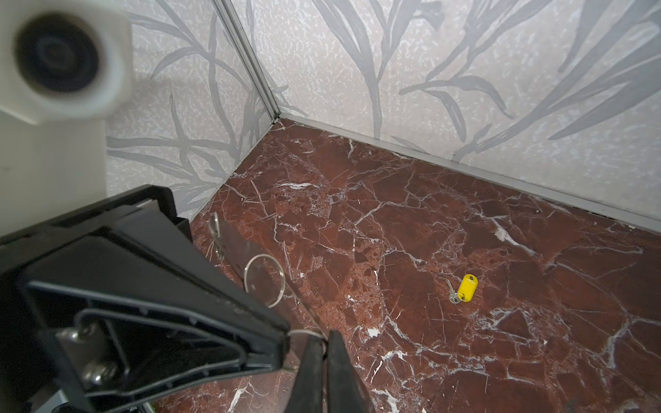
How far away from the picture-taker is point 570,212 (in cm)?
42.4

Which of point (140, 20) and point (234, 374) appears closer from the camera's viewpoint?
point (234, 374)

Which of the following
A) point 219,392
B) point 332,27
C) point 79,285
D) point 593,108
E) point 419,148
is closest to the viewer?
point 79,285

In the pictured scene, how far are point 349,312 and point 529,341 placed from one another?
0.278m

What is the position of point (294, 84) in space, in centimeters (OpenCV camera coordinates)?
(-8.0, -33.9, 67.8)

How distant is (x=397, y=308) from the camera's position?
42.1cm

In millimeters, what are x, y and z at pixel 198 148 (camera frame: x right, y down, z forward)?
(-359, -163, 677)

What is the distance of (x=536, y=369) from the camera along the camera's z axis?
338 mm

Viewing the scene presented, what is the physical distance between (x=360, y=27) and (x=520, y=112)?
32.4 centimetres

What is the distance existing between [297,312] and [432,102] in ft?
1.600

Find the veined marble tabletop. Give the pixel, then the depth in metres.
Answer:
(465, 200), 0.484 metres

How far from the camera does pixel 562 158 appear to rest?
0.419 meters

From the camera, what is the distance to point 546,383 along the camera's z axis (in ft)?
1.076

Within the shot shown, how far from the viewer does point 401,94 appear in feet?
1.674

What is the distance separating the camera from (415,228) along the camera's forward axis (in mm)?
483

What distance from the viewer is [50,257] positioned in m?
0.075

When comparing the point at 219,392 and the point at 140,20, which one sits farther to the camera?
the point at 140,20

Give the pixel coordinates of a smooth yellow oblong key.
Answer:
(467, 286)

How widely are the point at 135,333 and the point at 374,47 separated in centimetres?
54.2
